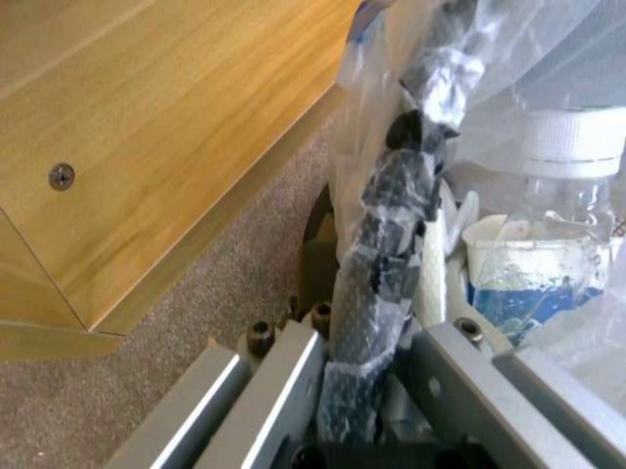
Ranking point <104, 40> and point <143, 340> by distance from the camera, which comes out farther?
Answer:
point <143, 340>
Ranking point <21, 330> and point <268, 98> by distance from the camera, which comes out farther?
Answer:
point <268, 98>
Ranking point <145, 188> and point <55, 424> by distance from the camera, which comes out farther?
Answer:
point <55, 424>
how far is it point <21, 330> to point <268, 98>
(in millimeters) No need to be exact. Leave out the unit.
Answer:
194
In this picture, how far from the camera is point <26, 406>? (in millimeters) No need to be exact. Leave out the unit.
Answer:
255
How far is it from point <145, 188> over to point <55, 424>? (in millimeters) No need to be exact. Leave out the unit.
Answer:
173
